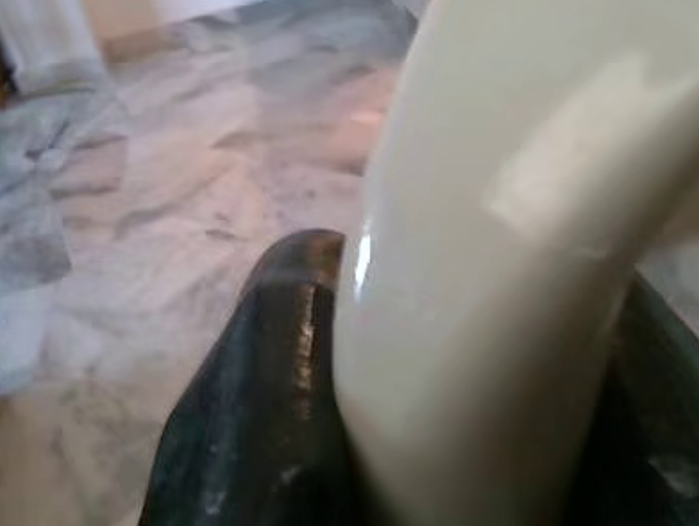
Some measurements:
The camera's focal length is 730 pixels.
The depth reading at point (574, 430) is 6.0 cm.
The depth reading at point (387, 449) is 5.9 cm.
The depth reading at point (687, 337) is 7.0 cm.
